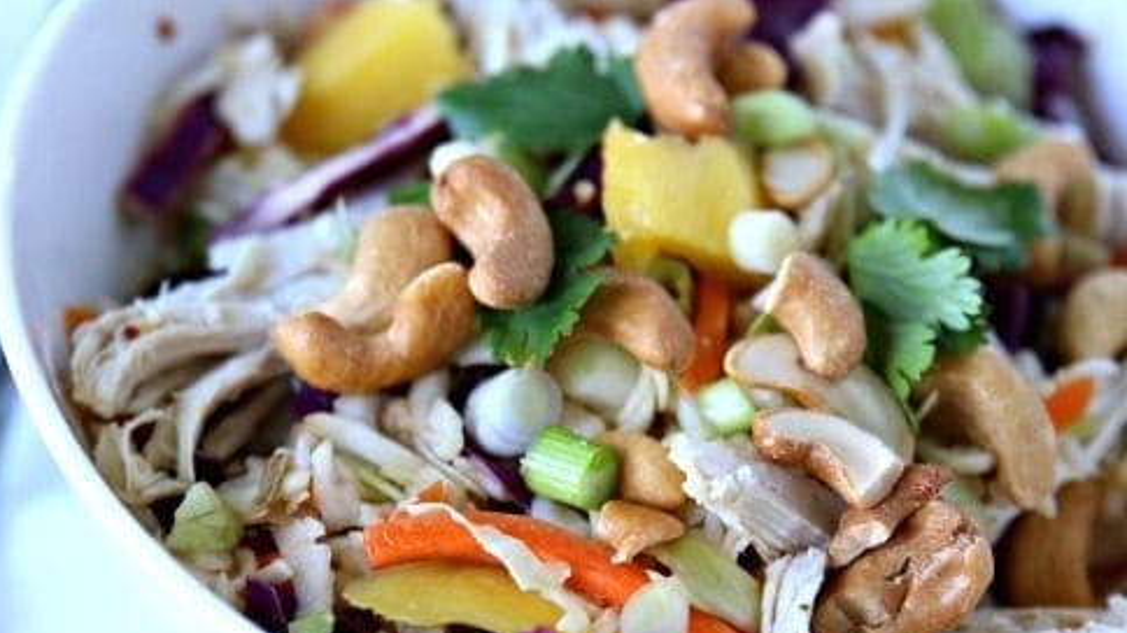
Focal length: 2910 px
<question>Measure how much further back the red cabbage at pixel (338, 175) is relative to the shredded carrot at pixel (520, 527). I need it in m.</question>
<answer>around 0.065 meters</answer>
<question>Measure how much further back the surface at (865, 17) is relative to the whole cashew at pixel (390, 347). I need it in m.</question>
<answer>around 0.091 meters</answer>
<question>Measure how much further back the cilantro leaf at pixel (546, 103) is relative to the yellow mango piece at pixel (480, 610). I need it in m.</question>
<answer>around 0.061 meters</answer>
